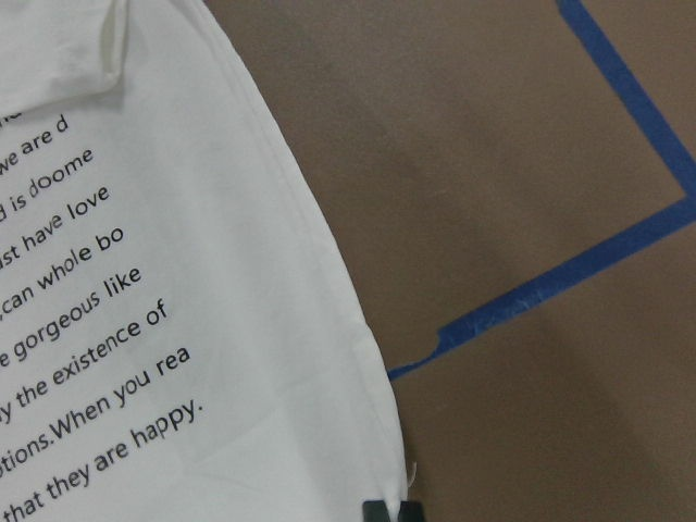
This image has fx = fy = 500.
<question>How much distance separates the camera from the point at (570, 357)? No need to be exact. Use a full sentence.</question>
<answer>The depth of the point at (570, 357) is 20cm.</answer>
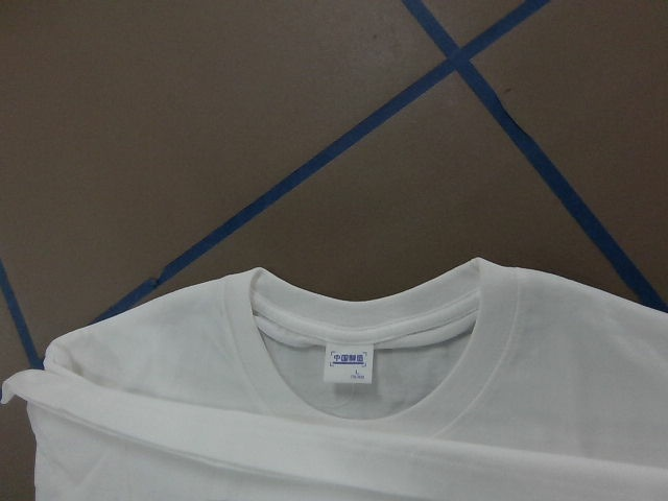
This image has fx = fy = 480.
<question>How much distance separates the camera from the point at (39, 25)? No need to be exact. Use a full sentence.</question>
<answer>The depth of the point at (39, 25) is 45cm.</answer>
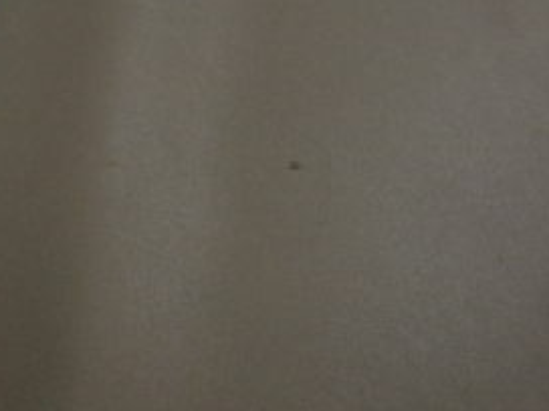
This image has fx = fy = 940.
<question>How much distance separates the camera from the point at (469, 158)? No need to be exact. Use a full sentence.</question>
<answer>The depth of the point at (469, 158) is 34cm.</answer>
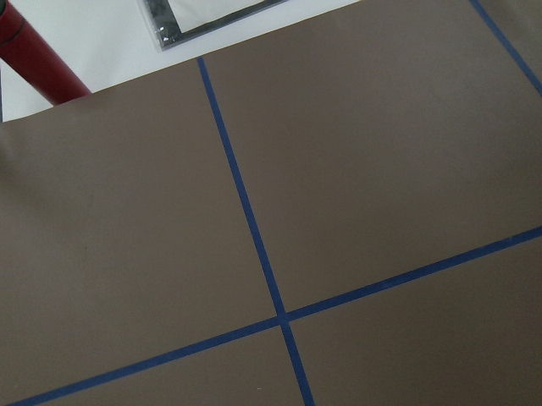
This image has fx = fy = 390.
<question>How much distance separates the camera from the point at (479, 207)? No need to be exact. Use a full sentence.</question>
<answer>The depth of the point at (479, 207) is 45cm.</answer>
